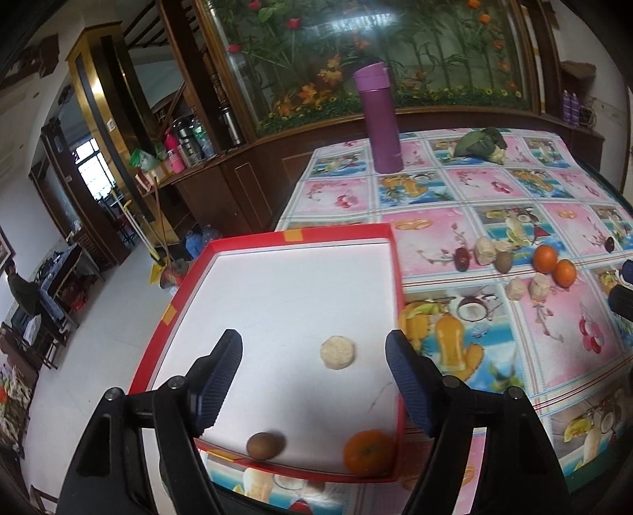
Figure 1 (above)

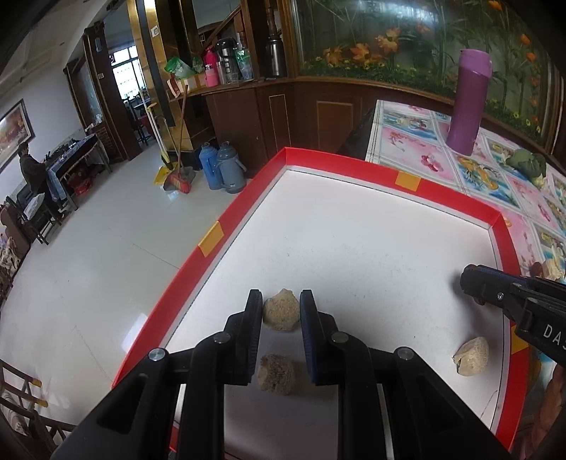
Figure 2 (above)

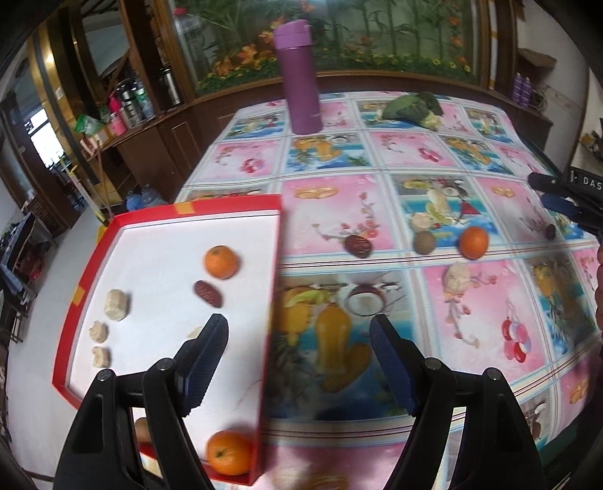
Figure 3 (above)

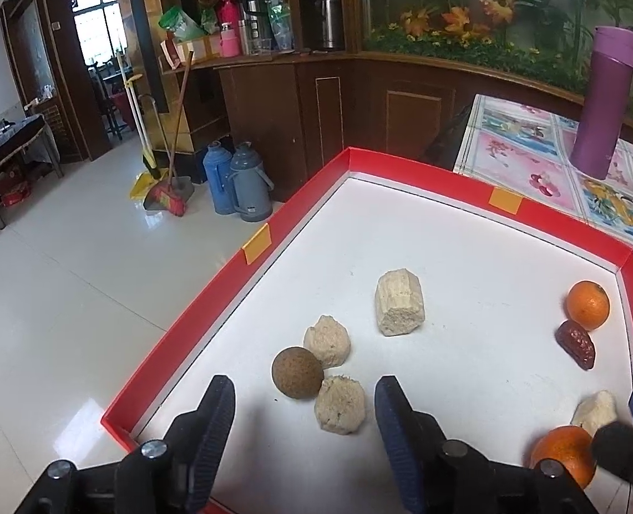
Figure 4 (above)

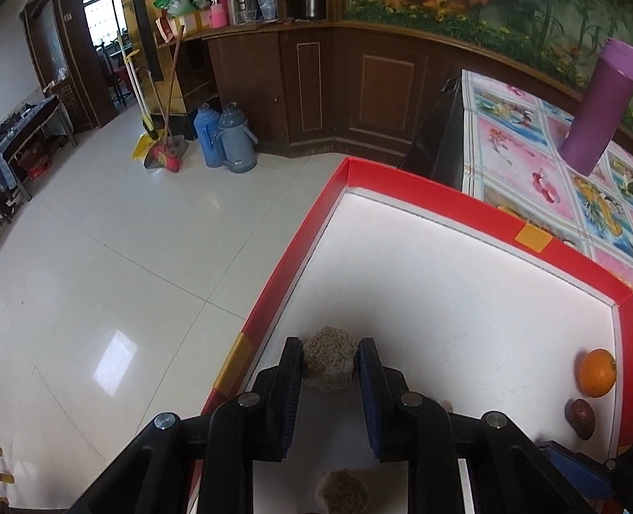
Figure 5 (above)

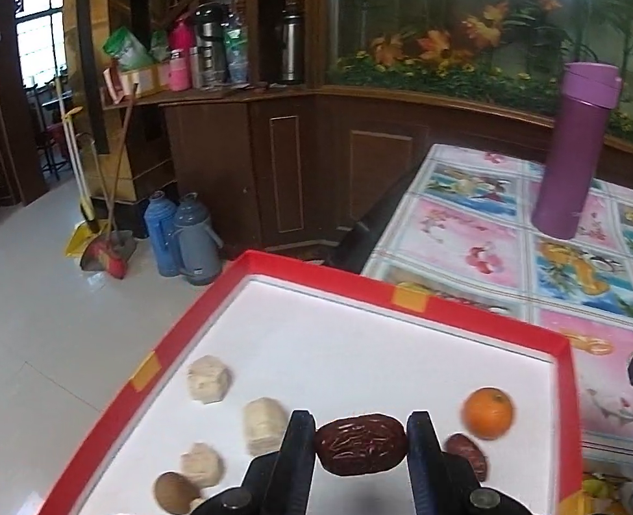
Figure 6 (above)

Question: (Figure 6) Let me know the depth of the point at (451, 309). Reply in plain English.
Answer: Along the camera's viewing axis, the point at (451, 309) is 28.0 cm out.

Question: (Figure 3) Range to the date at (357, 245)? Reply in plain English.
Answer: From where the picture was taken, the date at (357, 245) is about 22.5 cm away.

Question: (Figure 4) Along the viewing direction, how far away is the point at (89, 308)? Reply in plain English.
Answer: Relative to the camera, the point at (89, 308) sits at a depth of 129.3 cm.

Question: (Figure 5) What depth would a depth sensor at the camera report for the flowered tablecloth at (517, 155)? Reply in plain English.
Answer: The distance between the camera and the flowered tablecloth at (517, 155) comes out to 25.3 cm.

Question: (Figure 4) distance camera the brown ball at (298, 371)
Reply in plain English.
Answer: The brown ball at (298, 371) appears at a camera distance of 13.7 cm.

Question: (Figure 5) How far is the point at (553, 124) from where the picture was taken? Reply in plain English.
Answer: Seen from the camera, the point at (553, 124) lies at a depth of 31.5 cm.

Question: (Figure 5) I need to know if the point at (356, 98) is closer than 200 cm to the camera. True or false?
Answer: true

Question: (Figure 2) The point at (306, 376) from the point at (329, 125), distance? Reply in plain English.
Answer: The real-world distance between the point at (306, 376) and the point at (329, 125) is approximately 141.8 cm.

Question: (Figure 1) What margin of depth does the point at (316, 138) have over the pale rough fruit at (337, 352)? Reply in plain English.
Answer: The distance from the camera to the point at (316, 138) exceeds that to the pale rough fruit at (337, 352) by 106.0 cm.

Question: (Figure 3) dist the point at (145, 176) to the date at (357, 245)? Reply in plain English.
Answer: Between the point at (145, 176) and the date at (357, 245), the distance is 168.9 cm.

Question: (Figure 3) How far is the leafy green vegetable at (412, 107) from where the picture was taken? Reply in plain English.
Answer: From the look of it, the leafy green vegetable at (412, 107) is 36.2 cm from the camera.

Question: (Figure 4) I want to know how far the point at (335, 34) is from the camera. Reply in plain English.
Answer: The camera sees the point at (335, 34) at a depth of 128.8 cm.

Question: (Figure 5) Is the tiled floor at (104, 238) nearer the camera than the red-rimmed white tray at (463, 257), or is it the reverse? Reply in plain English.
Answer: For the tiled floor at (104, 238) versus the red-rimmed white tray at (463, 257), closer to the camera is the red-rimmed white tray.

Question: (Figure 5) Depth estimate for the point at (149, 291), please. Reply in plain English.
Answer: The point at (149, 291) is at a depth of 106.9 cm.

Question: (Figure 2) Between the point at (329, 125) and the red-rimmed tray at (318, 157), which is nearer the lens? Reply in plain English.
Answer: Comparing how far the red-rimmed tray at (318, 157) and the point at (329, 125) are from the camera, the nearer is the red-rimmed tray at (318, 157).

